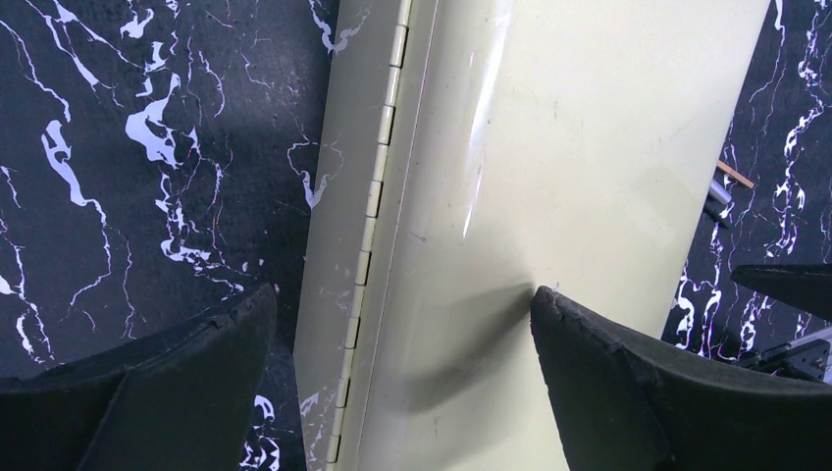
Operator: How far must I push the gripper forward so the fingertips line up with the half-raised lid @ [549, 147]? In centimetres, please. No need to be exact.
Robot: 3 centimetres
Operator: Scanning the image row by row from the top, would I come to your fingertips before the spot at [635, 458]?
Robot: yes
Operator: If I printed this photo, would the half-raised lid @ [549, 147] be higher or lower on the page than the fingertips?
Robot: higher
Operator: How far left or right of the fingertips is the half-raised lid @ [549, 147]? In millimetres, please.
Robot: 48 millimetres right
